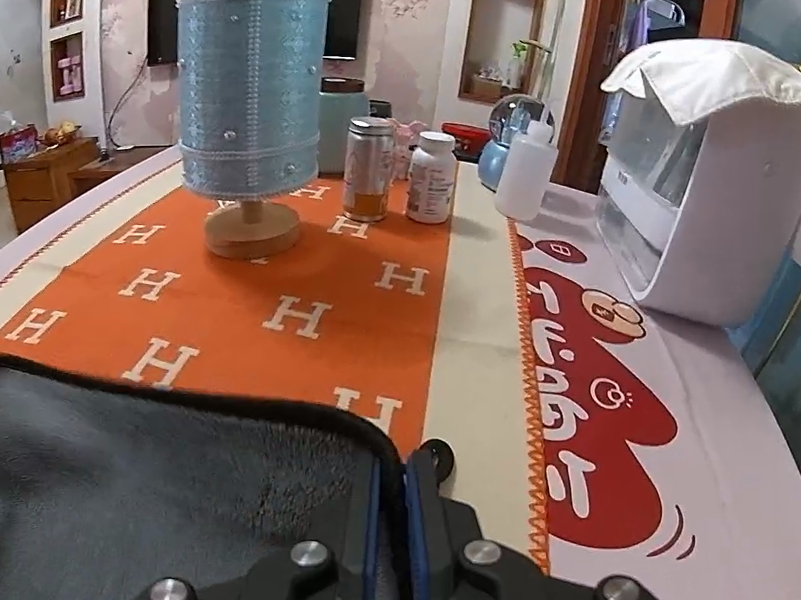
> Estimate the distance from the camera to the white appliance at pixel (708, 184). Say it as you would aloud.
thirty-one centimetres
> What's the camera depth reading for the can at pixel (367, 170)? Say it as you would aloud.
forty-six centimetres
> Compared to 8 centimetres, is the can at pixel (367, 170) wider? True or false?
false
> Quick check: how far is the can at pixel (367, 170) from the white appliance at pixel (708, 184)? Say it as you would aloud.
thirty-five centimetres
